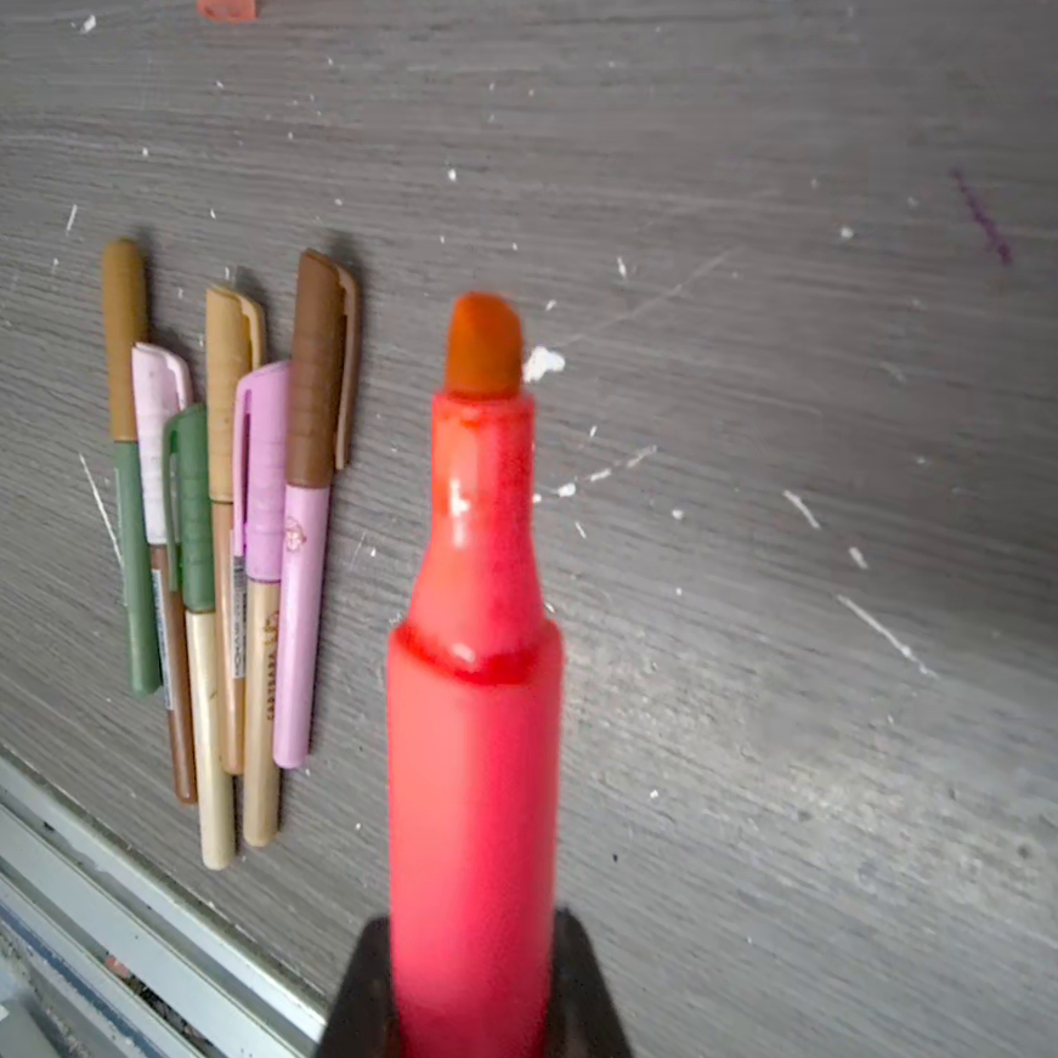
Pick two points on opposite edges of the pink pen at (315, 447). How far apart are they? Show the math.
True span ≈ 13.4 cm
Edges: (290, 768), (331, 262)
Span in pixels = √((331 − 290)² + (768 − 262)²) = 508 px
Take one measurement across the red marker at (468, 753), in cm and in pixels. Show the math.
True span ≈ 1.4 cm
Edges: (388, 753), (558, 753)
Span in pixels = 558 − 388 = 170 px
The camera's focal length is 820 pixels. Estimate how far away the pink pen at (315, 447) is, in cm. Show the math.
Depth = focal length × true span / span in pixels = 820 × 13.4 / 508 = 21.6 cm
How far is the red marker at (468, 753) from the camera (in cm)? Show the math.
Depth = focal length × true span / span in pixels = 820 × 1.4 / 170 = 6.8 cm
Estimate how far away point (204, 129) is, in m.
0.240
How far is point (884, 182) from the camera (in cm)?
15.1
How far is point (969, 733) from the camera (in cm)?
15.3
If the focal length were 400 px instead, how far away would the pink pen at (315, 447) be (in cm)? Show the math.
Depth = focal length × true span / span in pixels = 400 × 13.4 / 508 = 10.6 cm
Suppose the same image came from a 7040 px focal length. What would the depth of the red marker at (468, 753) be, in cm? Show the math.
Depth = focal length × true span / span in pixels = 7040 × 1.4 / 170 = 58.0 cm
